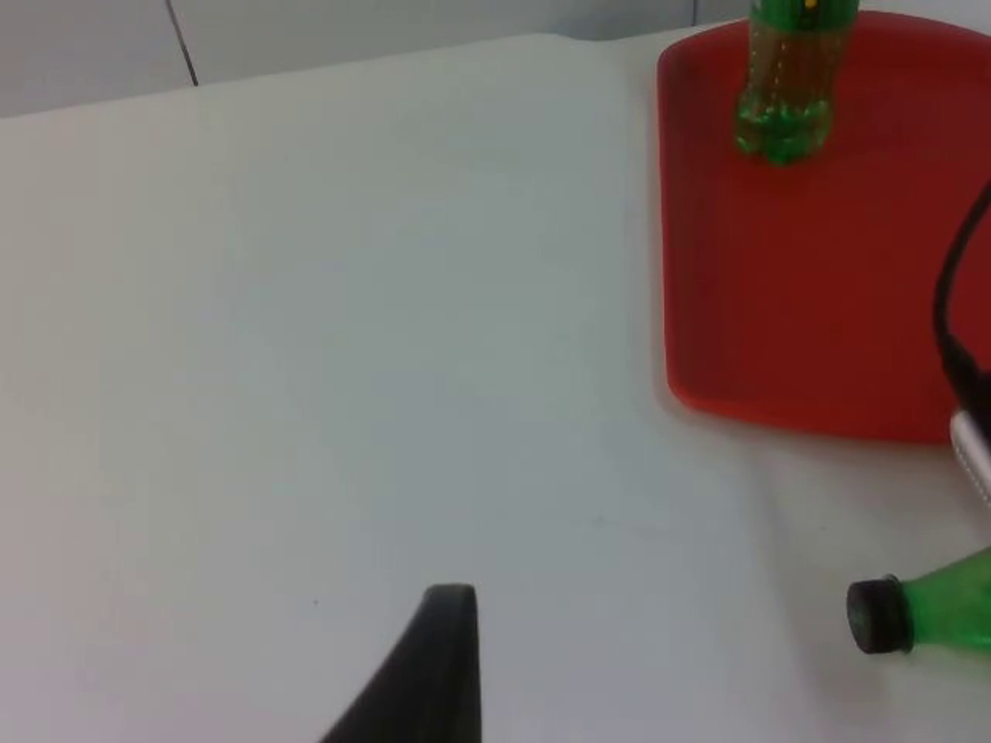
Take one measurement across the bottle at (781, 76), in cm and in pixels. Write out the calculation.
Physical size ≈ 5.0 cm
Edges: (749, 72), (831, 84)
Apparent size = sqrt((831 - 749)^2 + (84 - 72)^2) = 83 px
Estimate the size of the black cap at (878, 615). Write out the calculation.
Physical size ≈ 3.0 cm
Edges: (872, 581), (885, 652)
Apparent size = sqrt((885 - 872)^2 + (652 - 581)^2) = 72 px
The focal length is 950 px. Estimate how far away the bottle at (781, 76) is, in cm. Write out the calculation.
Distance = focal length * physical size / apparent size = 950 * 5.0 / 83 = 57.2 cm
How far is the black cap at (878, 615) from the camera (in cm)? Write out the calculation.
Distance = focal length * physical size / apparent size = 950 * 3.0 / 72 = 39.6 cm
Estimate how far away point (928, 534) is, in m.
0.446
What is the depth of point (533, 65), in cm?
71.6
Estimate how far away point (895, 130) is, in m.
0.641
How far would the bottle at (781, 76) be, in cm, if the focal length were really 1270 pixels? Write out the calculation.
Distance = focal length * physical size / apparent size = 1270 * 5.0 / 83 = 76.5 cm
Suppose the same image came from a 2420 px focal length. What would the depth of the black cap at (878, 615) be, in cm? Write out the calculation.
Distance = focal length * physical size / apparent size = 2420 * 3.0 / 72 = 100.8 cm
